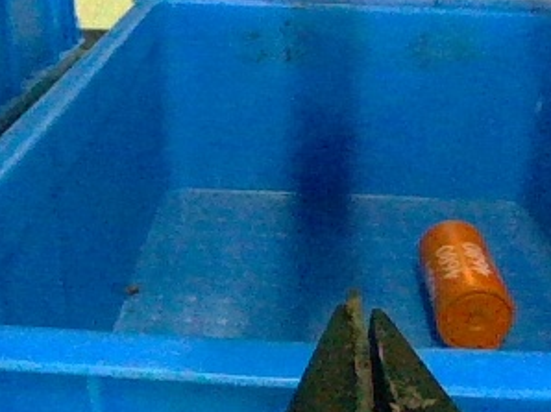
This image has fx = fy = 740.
Am I right that the surface at x=452, y=28 is closer to the camera than the orange cap at x=465, y=279, or not?
nope

Am I right that the surface at x=115, y=41 is closer to the camera than the surface at x=156, y=226, or not?
yep

Estimate the camera's range to the surface at x=331, y=28. Roughly is fine. Say it as you would aloud.
fifty-five centimetres

how far away is the surface at x=176, y=15 from the camera in this shot
Roughly is fine. Say it as you would aloud.
fifty-four centimetres

